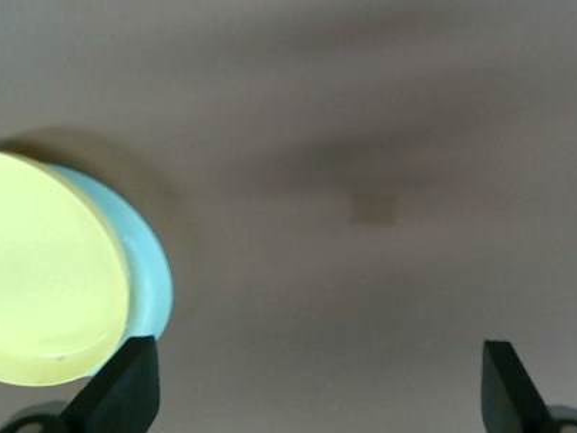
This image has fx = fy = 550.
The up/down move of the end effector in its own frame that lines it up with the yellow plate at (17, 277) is 58 millimetres down.
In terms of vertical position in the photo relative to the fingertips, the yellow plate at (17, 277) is further up.
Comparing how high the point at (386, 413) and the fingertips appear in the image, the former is lower.
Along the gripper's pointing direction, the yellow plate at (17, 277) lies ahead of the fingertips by 226 millimetres.
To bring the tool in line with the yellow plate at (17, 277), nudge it left.
